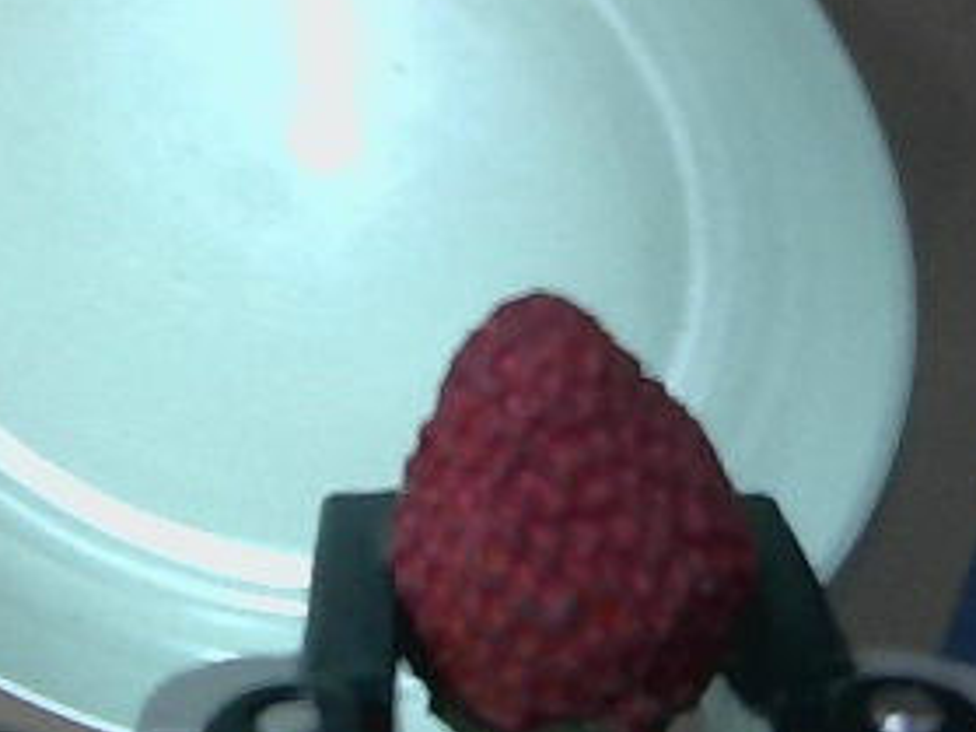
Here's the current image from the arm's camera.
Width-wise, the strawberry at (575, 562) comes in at 32 mm.
